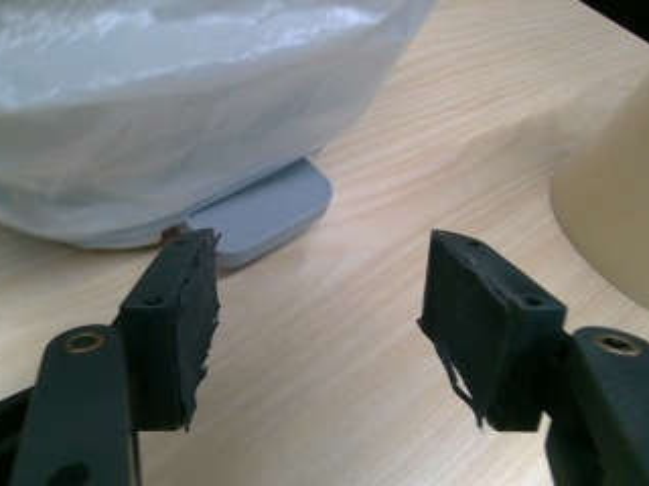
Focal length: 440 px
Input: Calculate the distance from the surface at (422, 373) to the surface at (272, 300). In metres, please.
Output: About 0.072 m apart.
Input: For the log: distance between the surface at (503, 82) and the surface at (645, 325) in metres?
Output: approx 0.240 m
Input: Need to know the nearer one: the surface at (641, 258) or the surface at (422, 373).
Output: the surface at (422, 373)
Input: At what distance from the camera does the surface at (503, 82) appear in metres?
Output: 0.404 m from the camera.
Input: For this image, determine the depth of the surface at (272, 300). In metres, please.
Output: I'd estimate 0.193 m.
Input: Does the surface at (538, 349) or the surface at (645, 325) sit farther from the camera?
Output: The surface at (645, 325), I'd say.
